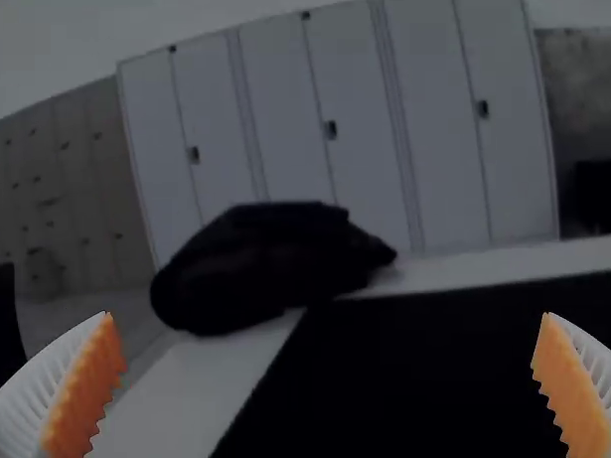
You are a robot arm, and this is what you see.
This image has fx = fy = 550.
I'm trying to figure out if the point at (130, 293) or the point at (390, 100) is closer to the camera. Which?
Answer: point at (390, 100)
How far is the point at (486, 134) from where the picture was taken, in feet?
Answer: 10.6
Give an estimate of the distance between the point at (130, 293) and the point at (390, 100). (in feet)
Answer: 8.0
Please report the distance between the lens and the point at (561, 159). (in feet)
Answer: 11.6
Report the depth value at the point at (168, 152). (in feet)
Answer: 12.2
